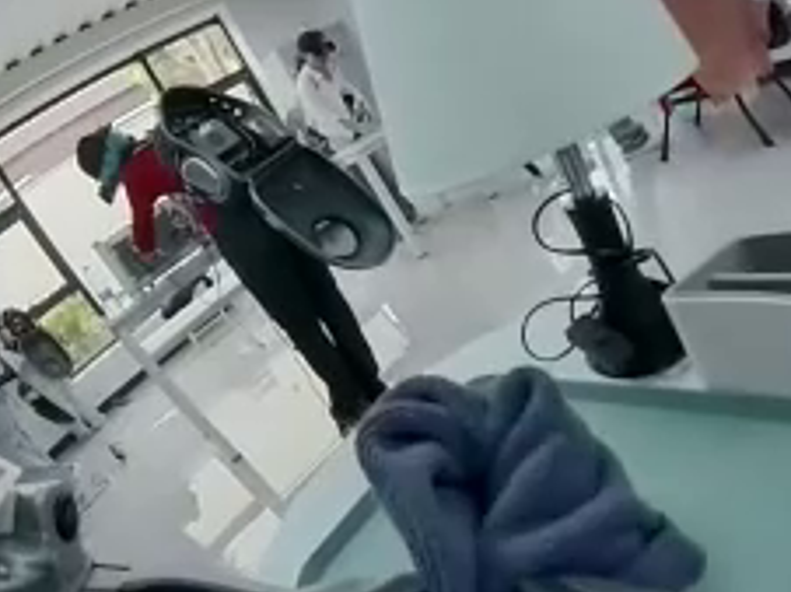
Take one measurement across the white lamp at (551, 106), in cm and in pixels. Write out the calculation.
True size: about 17.0 cm
Edges: (420, 192), (673, 28)
Apparent size = sqrt((673 - 420)^2 + (192 - 28)^2) = 302 px
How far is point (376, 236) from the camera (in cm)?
162.1
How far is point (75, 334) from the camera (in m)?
3.643
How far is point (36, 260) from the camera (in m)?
3.572
